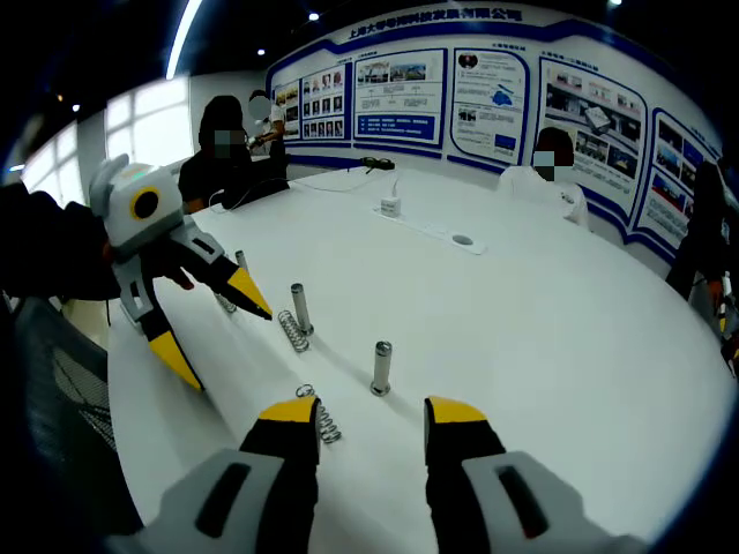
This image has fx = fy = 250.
**What's the depth to the spot at pixel column 371, row 129? In centimetres, please. Digits only.**
234.2

**Which is closer to the camera if you compare the spot at pixel column 251, row 251 and the spot at pixel column 390, row 331?**
spot at pixel column 390, row 331

**Can you tell if the spot at pixel column 544, row 224 is closer to the camera than the spot at pixel column 402, row 113? (Y/N)**
Y.

**What's the distance from my viewpoint to the spot at pixel column 374, row 279? In centimetres, please. Digits only.**
31.8

**Looking at this photo, what's the depth of the spot at pixel column 305, row 117? In centimetres, please. Digits only.**
289.2

**How far is the spot at pixel column 544, row 224 to the spot at pixel column 390, row 331? In centimetres, please. Digits only.**
62.8

